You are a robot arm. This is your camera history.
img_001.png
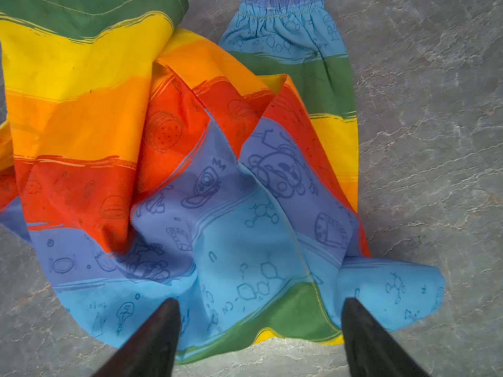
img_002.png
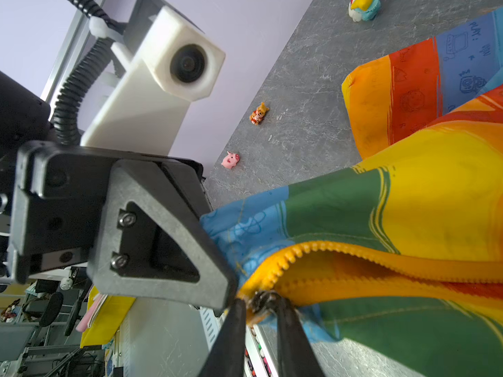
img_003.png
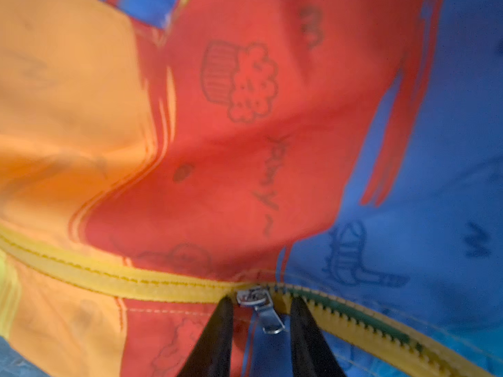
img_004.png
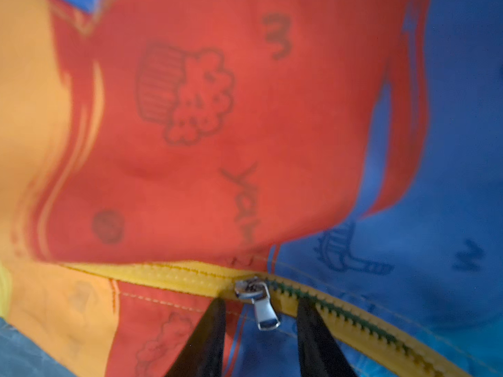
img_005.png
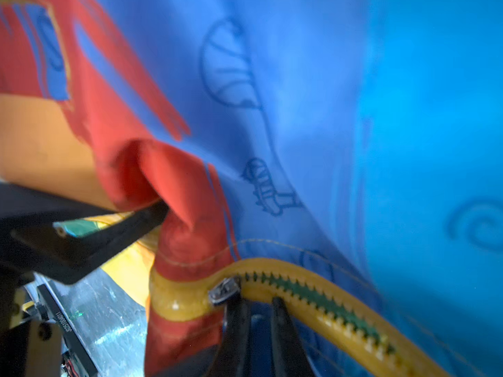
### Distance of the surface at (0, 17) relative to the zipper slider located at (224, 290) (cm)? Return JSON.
{"result_cm": 11.1}

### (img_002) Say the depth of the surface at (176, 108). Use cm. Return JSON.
{"result_cm": 13.4}

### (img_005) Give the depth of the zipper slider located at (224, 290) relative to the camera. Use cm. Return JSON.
{"result_cm": 9.7}

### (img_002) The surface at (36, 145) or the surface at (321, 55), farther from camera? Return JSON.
{"result": "surface at (321, 55)"}

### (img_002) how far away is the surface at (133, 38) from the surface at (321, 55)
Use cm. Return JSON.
{"result_cm": 44.6}

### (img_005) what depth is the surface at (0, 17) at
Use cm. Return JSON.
{"result_cm": 6.9}

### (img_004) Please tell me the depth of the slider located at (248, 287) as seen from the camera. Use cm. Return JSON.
{"result_cm": 8.9}

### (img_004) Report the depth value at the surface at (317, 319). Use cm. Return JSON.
{"result_cm": 7.9}

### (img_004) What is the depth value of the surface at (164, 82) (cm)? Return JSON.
{"result_cm": 7.4}

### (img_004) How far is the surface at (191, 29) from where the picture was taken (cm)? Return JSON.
{"result_cm": 7.0}

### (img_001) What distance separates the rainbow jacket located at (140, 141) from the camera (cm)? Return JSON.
{"result_cm": 16.7}

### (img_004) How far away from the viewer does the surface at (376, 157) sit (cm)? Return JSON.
{"result_cm": 7.6}

